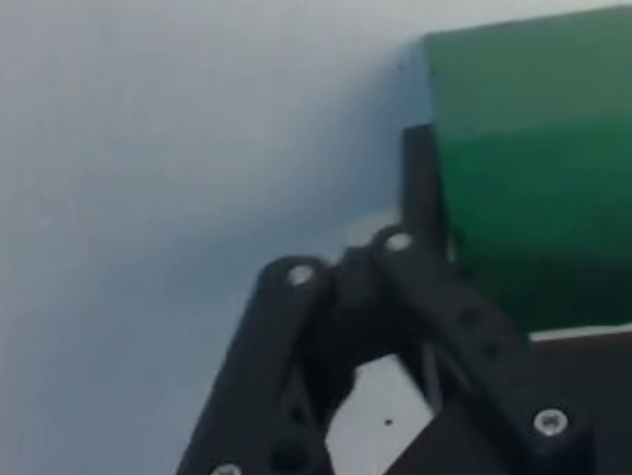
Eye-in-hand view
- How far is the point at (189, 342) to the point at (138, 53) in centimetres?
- 7.5 cm
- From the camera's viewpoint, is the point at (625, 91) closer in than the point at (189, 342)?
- yes
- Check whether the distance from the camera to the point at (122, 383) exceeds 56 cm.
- no
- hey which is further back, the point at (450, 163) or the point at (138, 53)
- the point at (138, 53)
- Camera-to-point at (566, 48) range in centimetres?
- 23.7 cm
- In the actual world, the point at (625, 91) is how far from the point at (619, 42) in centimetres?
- 2.3 cm
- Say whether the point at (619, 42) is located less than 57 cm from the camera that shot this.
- yes
